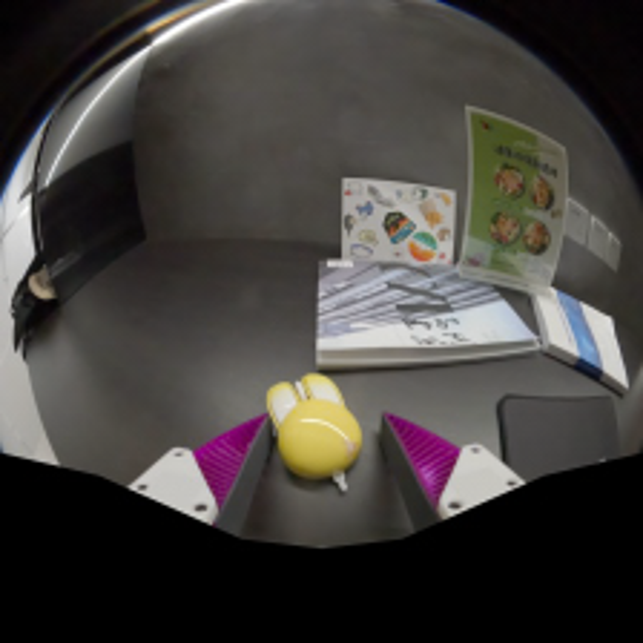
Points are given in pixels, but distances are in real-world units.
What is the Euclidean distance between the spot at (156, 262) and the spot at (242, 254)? Around 24.2 centimetres.
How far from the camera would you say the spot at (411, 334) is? Depth: 27.1 centimetres.
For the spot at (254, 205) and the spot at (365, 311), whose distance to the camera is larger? The spot at (254, 205) is the farther one.
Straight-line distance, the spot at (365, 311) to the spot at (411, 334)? About 6.6 centimetres, straight-line.
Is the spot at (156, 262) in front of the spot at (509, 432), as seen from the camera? no
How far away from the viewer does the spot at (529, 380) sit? The camera is 21.8 centimetres from the spot at (529, 380).
